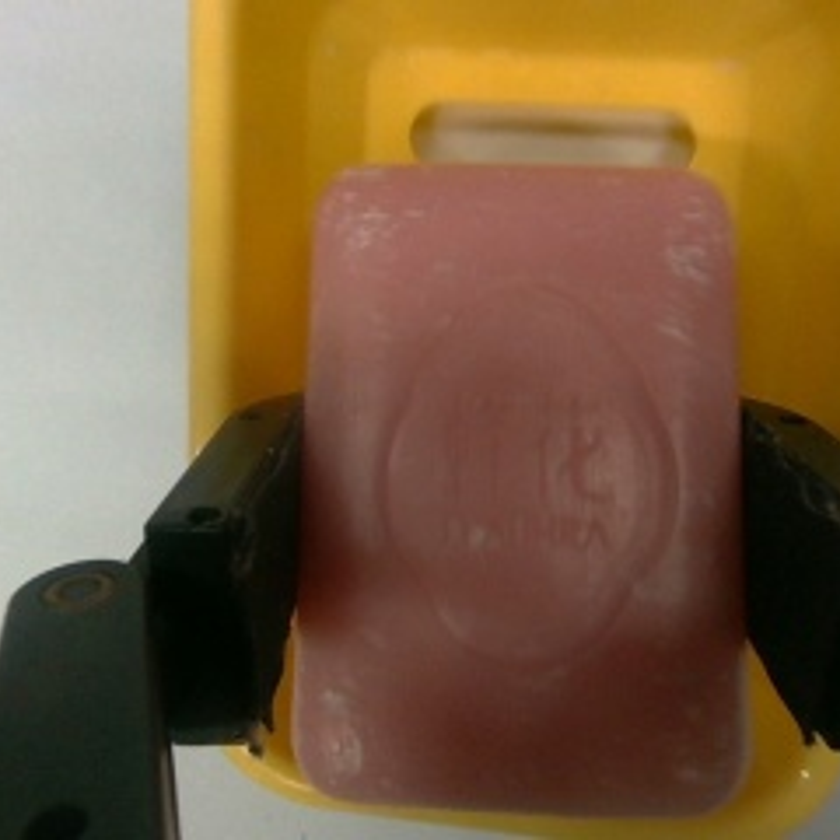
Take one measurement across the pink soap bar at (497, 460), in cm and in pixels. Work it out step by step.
True span ≈ 4.6 cm
Endpoints: (306, 460), (736, 460)
Span in pixels = 736 - 306 = 430 px
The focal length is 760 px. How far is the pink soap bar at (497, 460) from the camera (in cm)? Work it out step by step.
Depth = focal length · true span / span in pixels = 760 · 4.6 / 430 = 8.1 cm
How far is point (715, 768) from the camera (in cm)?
7.7
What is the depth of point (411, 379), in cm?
7.9
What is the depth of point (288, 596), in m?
0.081
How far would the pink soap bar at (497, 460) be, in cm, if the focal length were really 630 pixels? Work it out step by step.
Depth = focal length · true span / span in pixels = 630 · 4.6 / 430 = 6.7 cm
